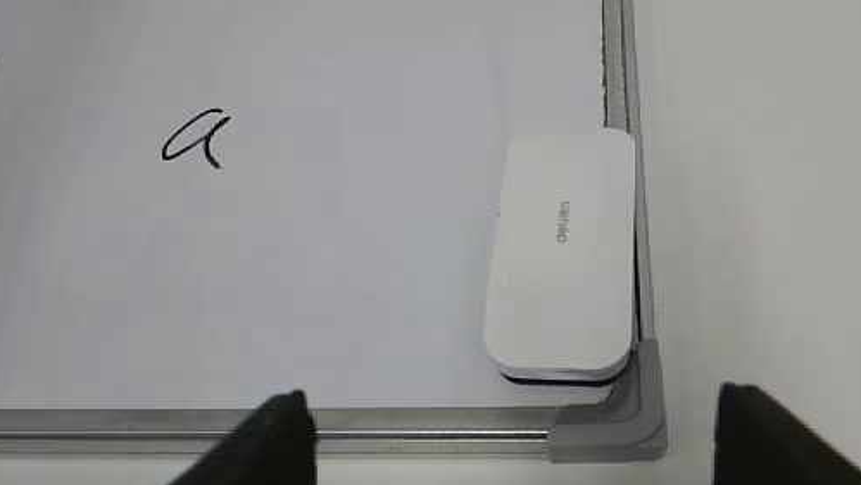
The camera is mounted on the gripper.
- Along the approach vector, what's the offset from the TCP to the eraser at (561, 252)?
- In the pointing direction, the distance still to close between the jaws and the eraser at (561, 252) is 25.1 centimeters.
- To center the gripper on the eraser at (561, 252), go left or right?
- To bring the tool in line with the eraser at (561, 252), nudge it right.
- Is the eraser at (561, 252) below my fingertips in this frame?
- No.
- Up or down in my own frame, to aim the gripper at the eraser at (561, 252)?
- For pointing at the eraser at (561, 252), the required vertical shift in gripper coordinates is down.
